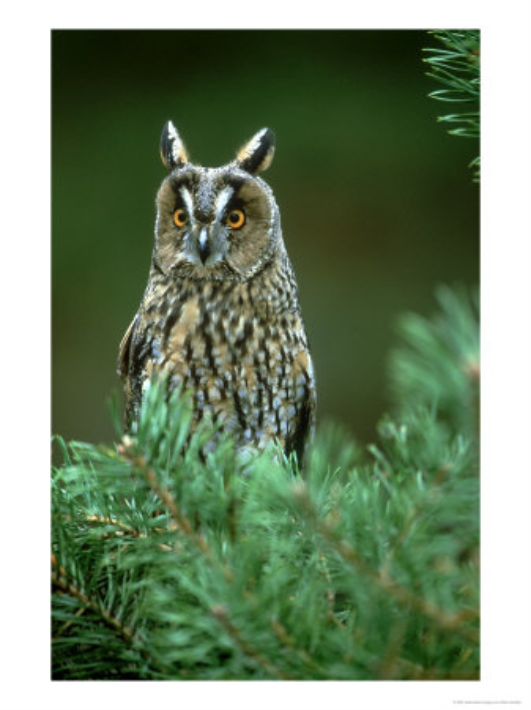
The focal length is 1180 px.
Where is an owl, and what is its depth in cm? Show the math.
Pixel: (222, 305)
Edges: (169, 122), (245, 447)
Span in the image = sqrt((245 - 169)**2 + (447 - 122)**2) = 334 px
True span ~ 27.0 cm
Distance = focal length * true span / span in the image = 1180 * 27.0 / 334 = 95.4 cm
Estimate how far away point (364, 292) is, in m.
1.209
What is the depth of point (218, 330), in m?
0.953
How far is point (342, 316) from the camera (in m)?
1.243
